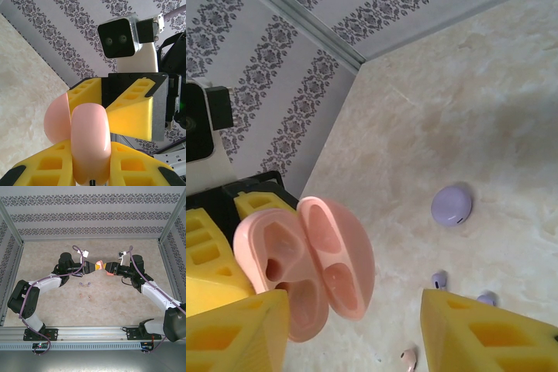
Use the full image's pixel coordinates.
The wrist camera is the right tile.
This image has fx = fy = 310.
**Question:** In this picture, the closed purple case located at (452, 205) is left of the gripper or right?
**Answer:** right

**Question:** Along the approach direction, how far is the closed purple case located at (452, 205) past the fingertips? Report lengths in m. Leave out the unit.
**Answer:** 0.234

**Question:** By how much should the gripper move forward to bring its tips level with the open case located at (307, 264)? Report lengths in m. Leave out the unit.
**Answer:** 0.021

